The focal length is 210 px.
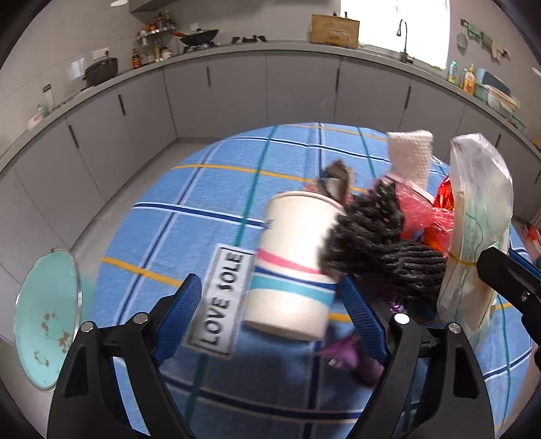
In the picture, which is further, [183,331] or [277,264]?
[277,264]

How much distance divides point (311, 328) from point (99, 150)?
1381 mm

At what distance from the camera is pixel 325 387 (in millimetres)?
106

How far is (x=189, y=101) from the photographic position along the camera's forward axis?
1.285 metres

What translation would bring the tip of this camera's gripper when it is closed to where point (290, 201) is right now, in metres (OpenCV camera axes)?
(0.013, -0.048, 0.005)

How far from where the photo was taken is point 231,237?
0.634 ft

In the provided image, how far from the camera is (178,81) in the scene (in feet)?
3.838

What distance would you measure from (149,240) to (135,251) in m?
0.019

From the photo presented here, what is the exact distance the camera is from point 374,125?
107.7cm

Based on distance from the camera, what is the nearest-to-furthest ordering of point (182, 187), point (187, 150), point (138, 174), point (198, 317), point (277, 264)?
point (277, 264)
point (198, 317)
point (182, 187)
point (138, 174)
point (187, 150)

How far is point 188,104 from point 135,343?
166.4 centimetres

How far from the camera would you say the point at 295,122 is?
1237mm

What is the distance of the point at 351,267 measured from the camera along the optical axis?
0.345 feet

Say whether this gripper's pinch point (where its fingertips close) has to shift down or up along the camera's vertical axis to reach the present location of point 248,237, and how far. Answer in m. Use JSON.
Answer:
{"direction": "up", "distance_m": 0.021}

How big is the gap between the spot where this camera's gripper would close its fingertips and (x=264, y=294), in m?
0.020

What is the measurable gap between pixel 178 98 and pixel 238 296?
1.655m

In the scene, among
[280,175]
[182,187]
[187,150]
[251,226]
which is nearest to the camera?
[251,226]

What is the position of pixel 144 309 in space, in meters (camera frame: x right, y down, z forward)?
(-0.102, 0.071, 0.136)

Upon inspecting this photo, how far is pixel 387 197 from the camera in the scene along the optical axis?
9.7 centimetres

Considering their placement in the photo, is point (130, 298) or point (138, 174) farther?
point (138, 174)

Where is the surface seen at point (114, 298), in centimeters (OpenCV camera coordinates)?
(-13.8, 6.7, 13.7)

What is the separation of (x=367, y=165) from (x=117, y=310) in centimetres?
34.6

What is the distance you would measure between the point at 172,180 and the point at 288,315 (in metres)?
0.222

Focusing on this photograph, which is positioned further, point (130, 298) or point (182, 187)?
point (182, 187)

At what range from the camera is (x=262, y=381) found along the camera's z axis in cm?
11.1

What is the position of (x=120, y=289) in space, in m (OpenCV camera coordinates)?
(-0.134, 0.060, 0.144)

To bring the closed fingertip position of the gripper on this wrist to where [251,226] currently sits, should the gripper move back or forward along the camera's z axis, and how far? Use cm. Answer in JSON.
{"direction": "forward", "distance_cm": 7.2}
